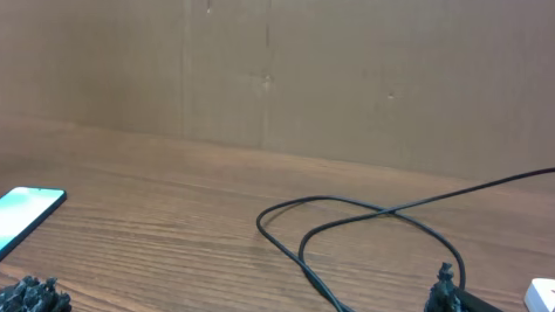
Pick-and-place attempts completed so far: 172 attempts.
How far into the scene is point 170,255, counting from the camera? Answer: Looks like 39.1 cm.
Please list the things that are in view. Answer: In view are a black cable, a flat dark-edged device with a bright pale screen, part of a white object, dark gripper tips, a wood-grain surface and a brownish wall.
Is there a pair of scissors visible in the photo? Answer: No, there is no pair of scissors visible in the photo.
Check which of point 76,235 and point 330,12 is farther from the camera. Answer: Point 330,12, it's more distant.
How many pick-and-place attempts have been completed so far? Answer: A total of 172 pick-and-place attempts have been completed so far.
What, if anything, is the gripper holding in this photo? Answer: The gripper does not appear to be holding anything.
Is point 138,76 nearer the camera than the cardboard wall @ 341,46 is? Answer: No.
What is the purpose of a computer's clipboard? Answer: A computer's clipboard temporarily stores copied or cut data so that it can be pasted elsewhere.
